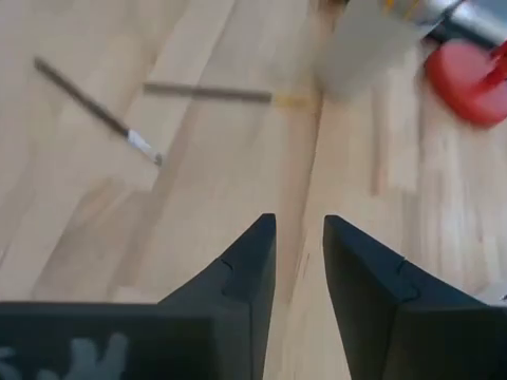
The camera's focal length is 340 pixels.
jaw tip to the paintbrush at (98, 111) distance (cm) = 26.3
